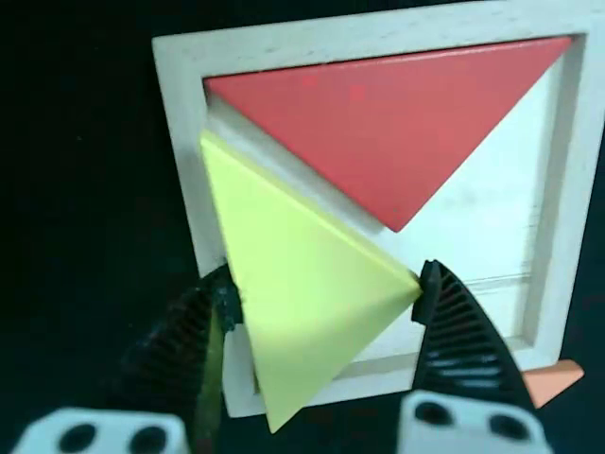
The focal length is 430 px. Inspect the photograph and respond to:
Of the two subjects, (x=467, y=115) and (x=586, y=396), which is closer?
(x=467, y=115)

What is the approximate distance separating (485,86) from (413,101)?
0.071ft

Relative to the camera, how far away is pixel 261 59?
0.113 meters

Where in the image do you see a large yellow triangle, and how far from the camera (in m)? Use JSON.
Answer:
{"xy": [293, 303], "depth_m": 0.115}

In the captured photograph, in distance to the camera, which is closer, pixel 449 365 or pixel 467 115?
pixel 449 365

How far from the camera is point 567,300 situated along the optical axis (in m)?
0.154

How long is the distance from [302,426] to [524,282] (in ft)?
0.323

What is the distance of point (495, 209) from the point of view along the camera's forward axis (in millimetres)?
143

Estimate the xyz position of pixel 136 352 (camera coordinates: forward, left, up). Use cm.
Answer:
(9.1, 3.4, -2.8)

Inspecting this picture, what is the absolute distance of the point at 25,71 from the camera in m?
0.110

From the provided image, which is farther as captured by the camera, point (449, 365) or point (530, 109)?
point (530, 109)

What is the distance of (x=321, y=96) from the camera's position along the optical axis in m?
0.119

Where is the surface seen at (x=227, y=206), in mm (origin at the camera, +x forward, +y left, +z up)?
(106, 17, 3)

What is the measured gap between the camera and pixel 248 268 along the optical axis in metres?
0.111

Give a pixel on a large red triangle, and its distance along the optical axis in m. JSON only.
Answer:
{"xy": [397, 132], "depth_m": 0.126}

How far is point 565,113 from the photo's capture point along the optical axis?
5.17 inches

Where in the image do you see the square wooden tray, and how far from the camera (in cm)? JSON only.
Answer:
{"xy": [180, 142], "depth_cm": 11.8}

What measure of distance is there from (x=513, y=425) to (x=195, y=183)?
0.308 feet

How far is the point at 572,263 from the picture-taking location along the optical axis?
0.148 meters

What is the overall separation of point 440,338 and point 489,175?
0.067 meters
